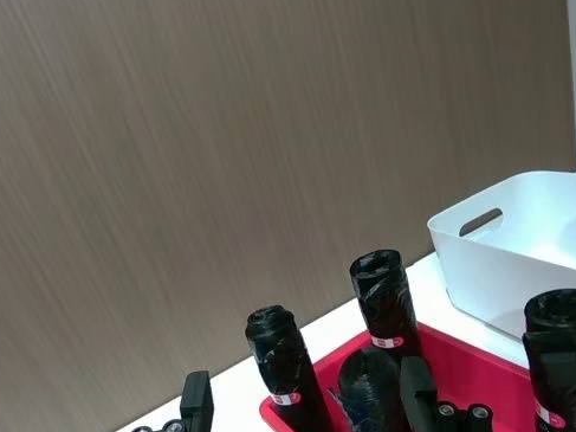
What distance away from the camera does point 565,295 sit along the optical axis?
0.917ft

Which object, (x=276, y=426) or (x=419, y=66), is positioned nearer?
(x=276, y=426)

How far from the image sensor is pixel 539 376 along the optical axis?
27.2cm

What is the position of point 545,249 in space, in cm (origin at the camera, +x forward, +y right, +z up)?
(62.2, 34.6, -4.5)

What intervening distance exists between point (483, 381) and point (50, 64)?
19.72 inches

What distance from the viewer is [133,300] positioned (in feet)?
1.75

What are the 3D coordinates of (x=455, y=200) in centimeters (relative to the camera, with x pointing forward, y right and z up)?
(73.7, 26.6, 2.4)

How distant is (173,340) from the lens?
0.56m

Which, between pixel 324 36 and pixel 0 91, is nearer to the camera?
pixel 0 91

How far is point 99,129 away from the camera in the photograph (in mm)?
489

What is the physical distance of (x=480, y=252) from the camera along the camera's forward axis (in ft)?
1.57

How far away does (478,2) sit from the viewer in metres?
0.69

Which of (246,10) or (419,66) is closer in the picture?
(246,10)

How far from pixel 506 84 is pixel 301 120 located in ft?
1.24

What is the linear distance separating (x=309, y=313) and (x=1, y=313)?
370 millimetres

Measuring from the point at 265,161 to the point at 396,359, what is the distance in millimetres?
285

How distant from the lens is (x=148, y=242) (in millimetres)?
530

